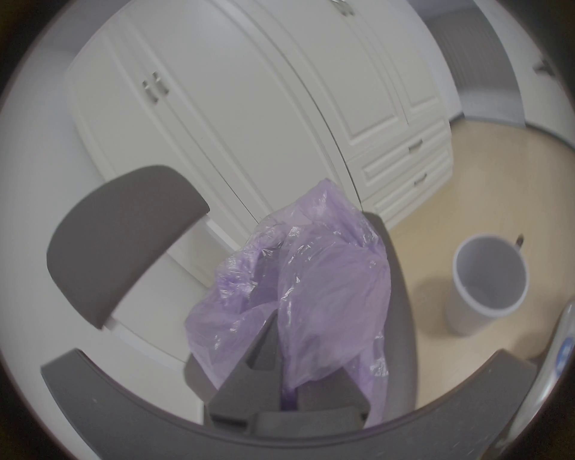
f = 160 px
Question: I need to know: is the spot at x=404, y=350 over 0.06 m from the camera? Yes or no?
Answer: Yes

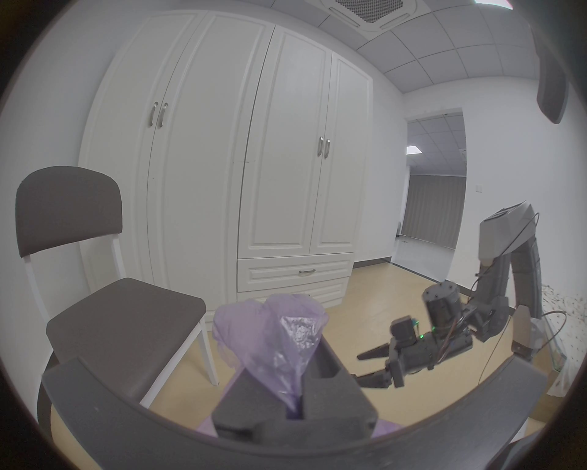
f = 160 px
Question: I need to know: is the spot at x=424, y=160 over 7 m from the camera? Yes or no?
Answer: No

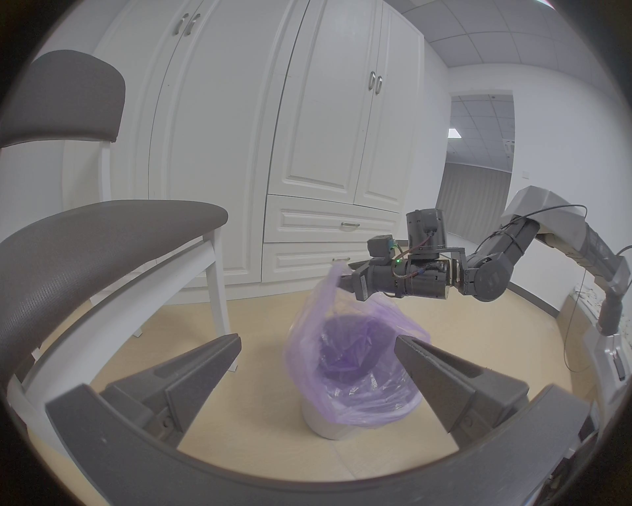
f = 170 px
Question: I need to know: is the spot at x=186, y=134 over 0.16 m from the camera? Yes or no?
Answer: Yes

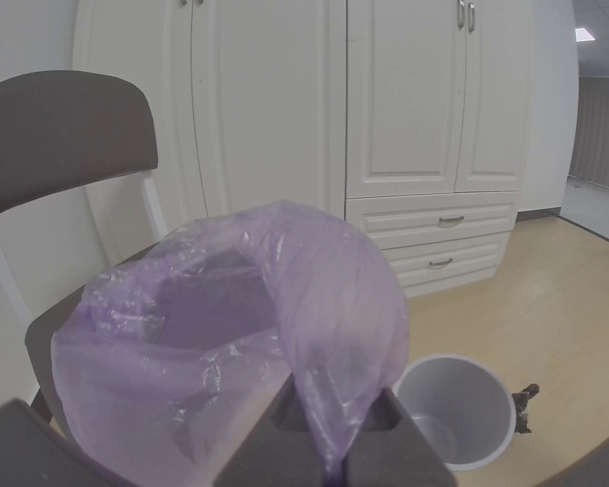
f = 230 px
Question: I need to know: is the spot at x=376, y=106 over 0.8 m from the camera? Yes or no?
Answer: No

